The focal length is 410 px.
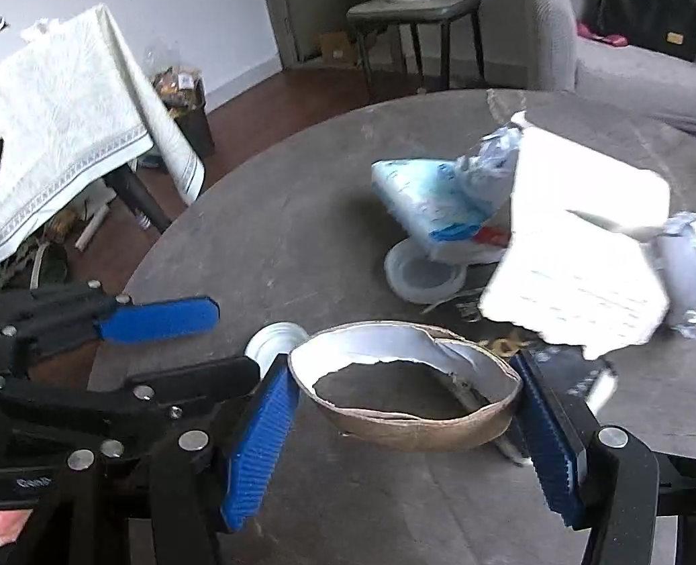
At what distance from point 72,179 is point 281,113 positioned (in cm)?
130.7

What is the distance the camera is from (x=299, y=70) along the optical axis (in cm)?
216.7

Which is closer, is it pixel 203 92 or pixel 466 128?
pixel 466 128

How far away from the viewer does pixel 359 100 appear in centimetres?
165.3

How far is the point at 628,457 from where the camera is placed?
6.1cm

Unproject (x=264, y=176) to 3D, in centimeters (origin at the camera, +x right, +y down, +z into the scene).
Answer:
(-6.7, -8.2, 31.3)

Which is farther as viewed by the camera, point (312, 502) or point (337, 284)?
point (337, 284)

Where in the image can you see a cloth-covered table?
(48, 113)

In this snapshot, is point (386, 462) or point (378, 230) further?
point (378, 230)

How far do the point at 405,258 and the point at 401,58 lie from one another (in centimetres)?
186.5

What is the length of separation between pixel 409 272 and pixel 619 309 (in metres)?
0.10

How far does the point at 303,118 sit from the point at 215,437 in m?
1.73

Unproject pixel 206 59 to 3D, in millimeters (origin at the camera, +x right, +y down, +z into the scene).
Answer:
(-791, -1152, 1872)

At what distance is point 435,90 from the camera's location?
5.117ft

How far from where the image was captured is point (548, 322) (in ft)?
0.45

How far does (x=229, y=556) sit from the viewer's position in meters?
0.13

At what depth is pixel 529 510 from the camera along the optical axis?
12.1 cm

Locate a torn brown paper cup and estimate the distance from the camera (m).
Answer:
[404,395], 0.166 m

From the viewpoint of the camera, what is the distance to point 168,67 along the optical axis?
1446mm
